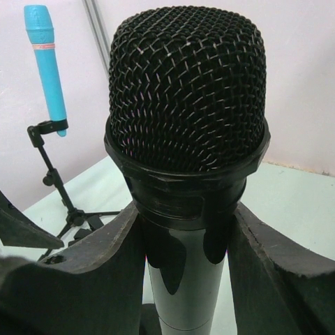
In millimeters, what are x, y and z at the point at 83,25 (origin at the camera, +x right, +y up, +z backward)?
(-244, 413, -893)

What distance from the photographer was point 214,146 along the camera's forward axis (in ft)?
0.268

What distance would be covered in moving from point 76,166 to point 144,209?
0.921 meters

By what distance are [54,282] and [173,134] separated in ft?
0.155

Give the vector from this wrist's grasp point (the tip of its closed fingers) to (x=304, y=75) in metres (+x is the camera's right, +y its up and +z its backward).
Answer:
(0.277, 0.209, -0.458)

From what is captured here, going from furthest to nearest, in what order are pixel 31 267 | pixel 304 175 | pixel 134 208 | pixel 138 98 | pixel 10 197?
1. pixel 10 197
2. pixel 304 175
3. pixel 134 208
4. pixel 138 98
5. pixel 31 267

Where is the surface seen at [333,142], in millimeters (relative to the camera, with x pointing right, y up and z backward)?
(367, 56, -639)

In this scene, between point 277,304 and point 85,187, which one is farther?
point 85,187

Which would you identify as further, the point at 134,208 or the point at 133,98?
the point at 134,208

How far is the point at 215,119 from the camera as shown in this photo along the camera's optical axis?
0.078 m

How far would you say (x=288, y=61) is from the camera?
2.013 ft

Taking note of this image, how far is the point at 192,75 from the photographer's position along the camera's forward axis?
7.3 cm

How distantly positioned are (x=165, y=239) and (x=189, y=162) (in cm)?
3.9

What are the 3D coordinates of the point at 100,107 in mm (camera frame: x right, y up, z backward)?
(-218, 195, -998)

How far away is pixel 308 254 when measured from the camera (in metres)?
0.077

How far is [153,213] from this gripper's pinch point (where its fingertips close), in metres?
0.049

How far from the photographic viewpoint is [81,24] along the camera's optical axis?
0.889 metres

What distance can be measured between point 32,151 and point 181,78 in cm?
87.6

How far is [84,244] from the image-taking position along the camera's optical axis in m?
0.089

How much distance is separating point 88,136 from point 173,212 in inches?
36.82

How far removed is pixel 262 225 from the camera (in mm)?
101

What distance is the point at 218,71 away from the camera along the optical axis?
73 mm

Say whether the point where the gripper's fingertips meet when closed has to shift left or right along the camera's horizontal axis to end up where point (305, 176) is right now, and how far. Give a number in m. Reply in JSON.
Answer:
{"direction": "right", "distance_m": 0.310}

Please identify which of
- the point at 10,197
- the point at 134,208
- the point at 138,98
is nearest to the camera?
the point at 138,98

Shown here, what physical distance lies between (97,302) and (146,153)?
0.133 ft

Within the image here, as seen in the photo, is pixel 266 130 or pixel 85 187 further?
pixel 85 187

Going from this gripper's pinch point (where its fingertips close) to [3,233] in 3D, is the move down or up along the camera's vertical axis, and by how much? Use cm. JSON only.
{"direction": "down", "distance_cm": 6.2}
